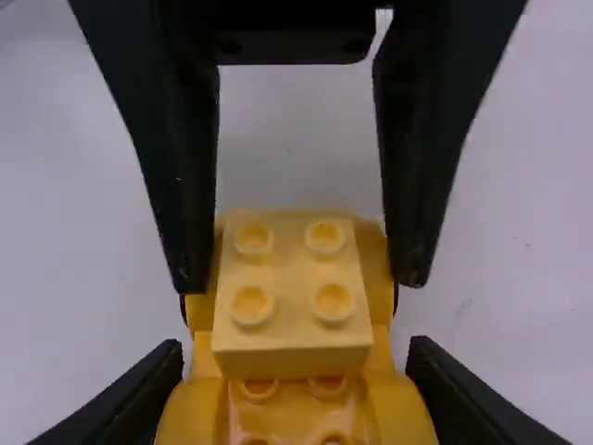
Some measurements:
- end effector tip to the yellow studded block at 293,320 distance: 24 mm
